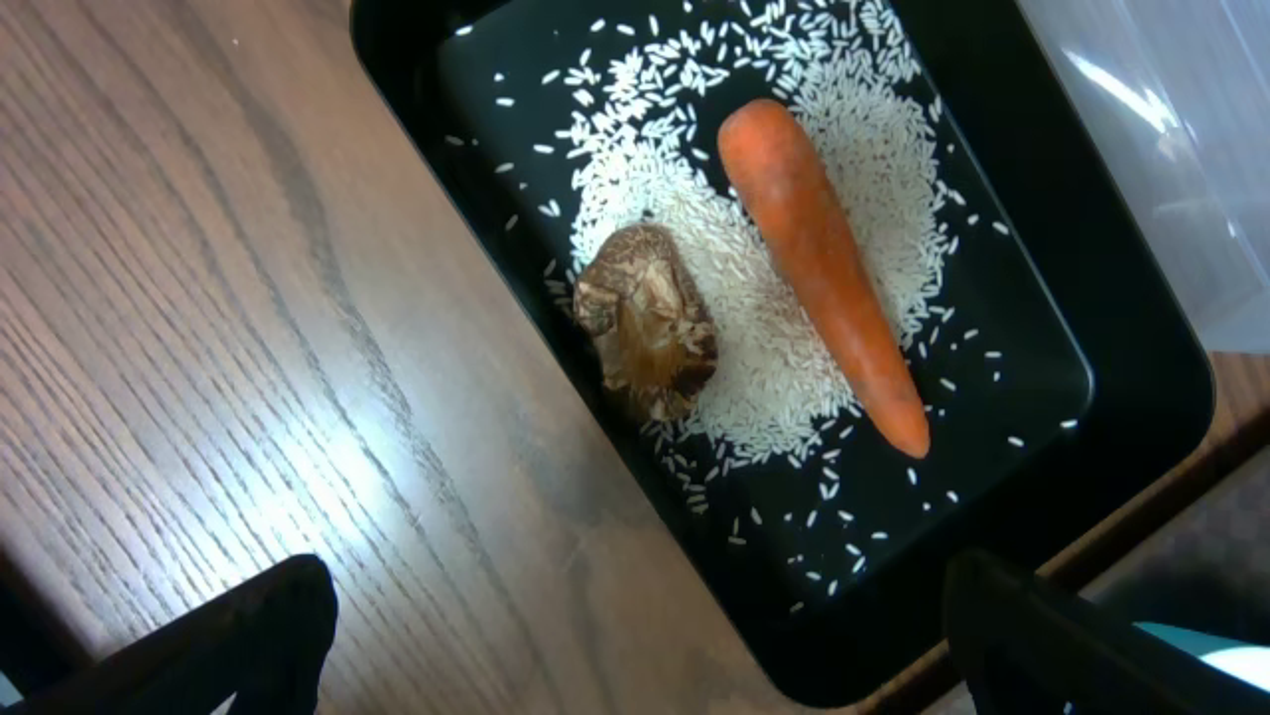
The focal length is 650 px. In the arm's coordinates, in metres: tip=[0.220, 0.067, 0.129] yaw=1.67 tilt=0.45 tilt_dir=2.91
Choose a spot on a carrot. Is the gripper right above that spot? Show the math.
Carrot: pixel (768, 157)
Going straight down, the gripper lands at: (576, 438)
Error right in the image: about 0.059 m
Error up in the image: about 0.095 m
Image right, in the arm's axes = (cos(yaw), sin(yaw)) = (cos(1.67), sin(1.67)) = (-0.099, 0.995)
Image up, in the arm's axes = (-sin(yaw), cos(yaw)) = (-0.995, -0.099)
Move = error right * image right + error up * image up = 0.059 * (-0.099, 0.995) + 0.095 * (-0.995, -0.099) = (-0.100, 0.049) m
Target = tip + move = (0.220, 0.067) + (-0.100, 0.049) = (0.120, 0.116) m
Distance to move = sqrt((-0.100)^2 + 0.049^2) = 0.111 m
Lined up (within 0.02 m)? 0.111 >= 0.02, so no
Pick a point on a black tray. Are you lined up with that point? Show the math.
Black tray: pixel (1086, 328)
Going straight down, the gripper lands at: (576, 438)
Error right in the image: about 0.198 m
Error up in the image: about 0.043 m
Image right, in the arm's axes = (cos(yaw), sin(yaw)) = (cos(1.67), sin(1.67)) = (-0.099, 0.995)
Image up, in the arm's axes = (-sin(yaw), cos(yaw)) = (-0.995, -0.099)
Move = error right * image right + error up * image up = 0.198 * (-0.099, 0.995) + 0.043 * (-0.995, -0.099) = (-0.062, 0.193) m
Target = tip + move = (0.220, 0.067) + (-0.062, 0.193) = (0.158, 0.260) m
Distance to move = sqrt((-0.062)^2 + 0.193^2) = 0.203 m
Lined up (within 0.02 m)? 0.203 >= 0.02, so no
